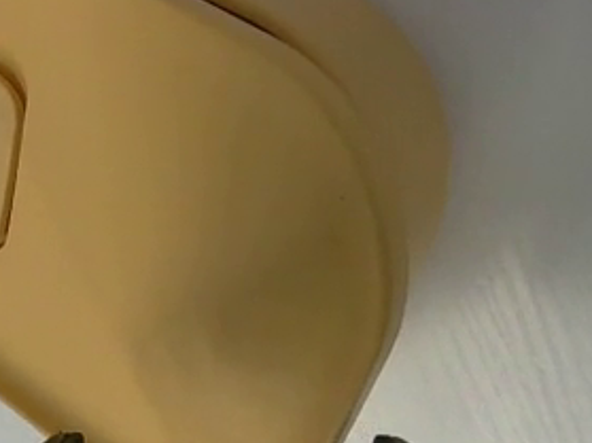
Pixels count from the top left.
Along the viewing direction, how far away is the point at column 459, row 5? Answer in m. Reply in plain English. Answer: Seen from the camera, the point at column 459, row 5 lies at a depth of 0.168 m.
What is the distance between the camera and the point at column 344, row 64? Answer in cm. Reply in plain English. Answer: Seen from the camera, the point at column 344, row 64 lies at a depth of 14.0 cm.
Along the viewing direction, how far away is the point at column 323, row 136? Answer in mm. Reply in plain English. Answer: The camera is separated from the point at column 323, row 136 by 127 mm.
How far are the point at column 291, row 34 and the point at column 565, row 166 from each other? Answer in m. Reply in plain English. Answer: As the crow flies, the point at column 291, row 34 to the point at column 565, row 166 is 0.064 m.
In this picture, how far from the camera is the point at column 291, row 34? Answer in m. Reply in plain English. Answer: The point at column 291, row 34 is at a depth of 0.135 m.
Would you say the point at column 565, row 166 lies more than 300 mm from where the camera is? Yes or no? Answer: No
